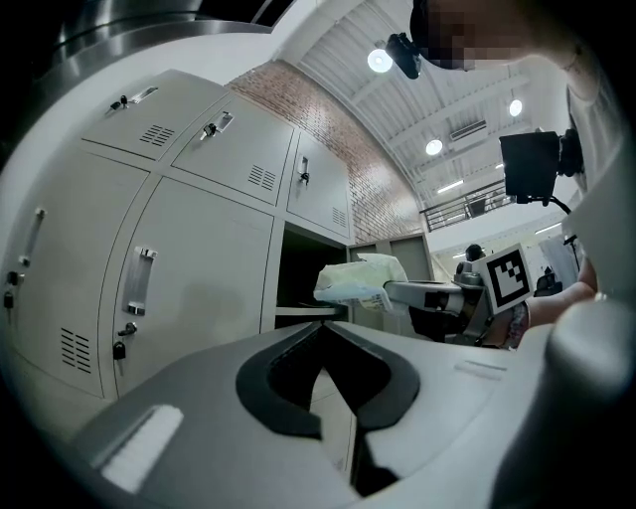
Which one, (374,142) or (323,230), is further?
(374,142)

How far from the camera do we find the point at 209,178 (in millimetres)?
258

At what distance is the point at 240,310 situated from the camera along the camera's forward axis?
0.249m

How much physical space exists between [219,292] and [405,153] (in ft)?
18.235

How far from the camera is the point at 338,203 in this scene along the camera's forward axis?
548 millimetres

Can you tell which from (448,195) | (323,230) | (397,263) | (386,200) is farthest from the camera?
(448,195)

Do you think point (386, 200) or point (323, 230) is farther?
point (386, 200)

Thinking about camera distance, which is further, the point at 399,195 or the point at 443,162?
the point at 443,162

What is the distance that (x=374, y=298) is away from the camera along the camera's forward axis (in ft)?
0.614

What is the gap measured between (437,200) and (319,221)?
6.050m

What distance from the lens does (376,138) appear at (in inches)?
130.57

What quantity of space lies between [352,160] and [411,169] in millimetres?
4001

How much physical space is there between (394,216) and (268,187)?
239.8cm

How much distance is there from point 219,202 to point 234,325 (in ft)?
0.793

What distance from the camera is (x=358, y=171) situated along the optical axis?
1795mm

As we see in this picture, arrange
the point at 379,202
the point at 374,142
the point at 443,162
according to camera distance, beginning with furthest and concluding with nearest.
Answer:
the point at 443,162
the point at 374,142
the point at 379,202

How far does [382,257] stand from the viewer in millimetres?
222

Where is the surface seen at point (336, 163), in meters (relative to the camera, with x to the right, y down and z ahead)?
(0.082, -0.410, 0.625)

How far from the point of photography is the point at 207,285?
22.0 cm

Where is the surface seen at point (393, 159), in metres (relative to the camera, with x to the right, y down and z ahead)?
(2.246, -2.818, 3.818)

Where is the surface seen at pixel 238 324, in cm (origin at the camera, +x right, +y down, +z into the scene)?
(-14.5, 13.0, 23.8)

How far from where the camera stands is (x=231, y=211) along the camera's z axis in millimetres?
280

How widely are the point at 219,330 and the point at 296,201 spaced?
0.360m
